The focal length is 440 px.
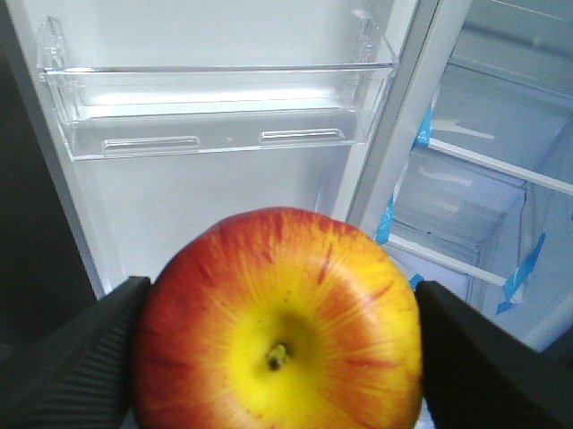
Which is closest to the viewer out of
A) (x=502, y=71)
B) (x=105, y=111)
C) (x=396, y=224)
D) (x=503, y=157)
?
(x=105, y=111)

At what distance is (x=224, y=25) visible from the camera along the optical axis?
37.0 cm

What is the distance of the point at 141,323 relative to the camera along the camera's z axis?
0.098m

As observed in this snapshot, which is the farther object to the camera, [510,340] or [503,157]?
[503,157]

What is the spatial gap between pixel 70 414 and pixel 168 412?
2.1 centimetres

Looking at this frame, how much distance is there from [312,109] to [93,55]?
20.4 cm

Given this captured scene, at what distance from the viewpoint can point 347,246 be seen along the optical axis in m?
0.101

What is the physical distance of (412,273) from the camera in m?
1.182

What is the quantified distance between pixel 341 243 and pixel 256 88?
1.140ft

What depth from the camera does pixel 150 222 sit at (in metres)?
0.546

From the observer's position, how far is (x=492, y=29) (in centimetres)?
89.8

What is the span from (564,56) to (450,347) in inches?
39.13

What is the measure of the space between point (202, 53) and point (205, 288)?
1.079 ft

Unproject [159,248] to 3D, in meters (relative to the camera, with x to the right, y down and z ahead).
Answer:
(-0.164, 0.063, 0.586)

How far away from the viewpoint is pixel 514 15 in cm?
86.7

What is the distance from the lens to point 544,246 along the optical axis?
84.8cm

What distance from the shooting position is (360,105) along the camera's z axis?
44.8 cm

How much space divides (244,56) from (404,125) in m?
0.281

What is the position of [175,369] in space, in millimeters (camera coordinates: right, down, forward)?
(-22, 35, 91)

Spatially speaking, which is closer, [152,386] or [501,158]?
[152,386]

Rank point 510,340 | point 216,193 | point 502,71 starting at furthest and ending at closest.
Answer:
1. point 502,71
2. point 216,193
3. point 510,340

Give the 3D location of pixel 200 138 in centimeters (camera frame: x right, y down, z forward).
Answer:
(-7.6, -5.7, 40.4)

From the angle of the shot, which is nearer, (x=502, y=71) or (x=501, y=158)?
(x=502, y=71)
